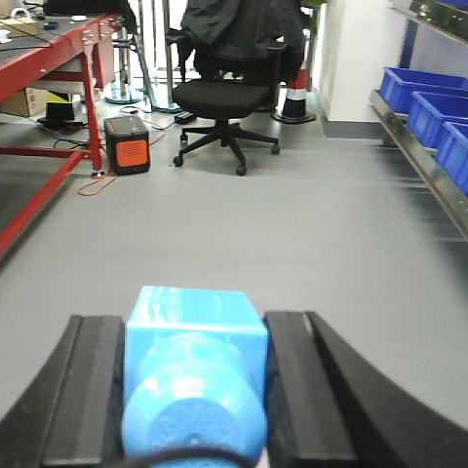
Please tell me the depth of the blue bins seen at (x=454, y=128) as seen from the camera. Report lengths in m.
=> ~1.849 meters
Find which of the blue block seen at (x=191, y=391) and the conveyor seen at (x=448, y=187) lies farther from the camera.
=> the conveyor
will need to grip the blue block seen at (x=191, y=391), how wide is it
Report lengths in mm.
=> ~29 millimeters
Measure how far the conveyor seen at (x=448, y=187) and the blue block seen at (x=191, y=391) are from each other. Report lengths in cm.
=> ~195.7 centimeters
